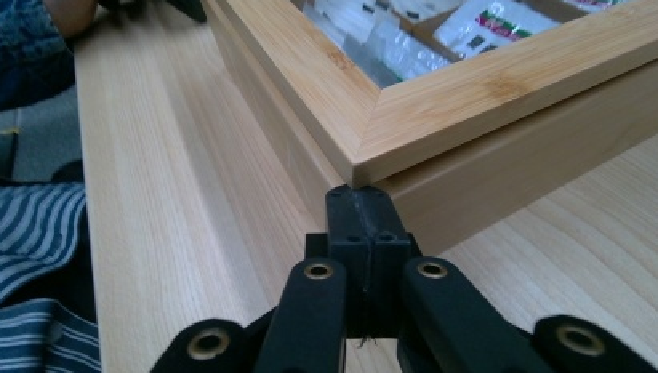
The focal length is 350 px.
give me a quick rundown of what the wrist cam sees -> A black gripper with brass-colored pivots is at the corner of a light wooden box on a pale wood-grain table. Clear and white plastic packets show inside the box's frame. Striped and blue fabric is visible past the table edge on the left.
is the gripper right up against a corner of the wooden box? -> Yes, the black gripper's tip is at the box's near corner.
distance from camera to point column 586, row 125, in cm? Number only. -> 15.0
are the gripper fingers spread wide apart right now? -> No, the fingertips are together at the front.
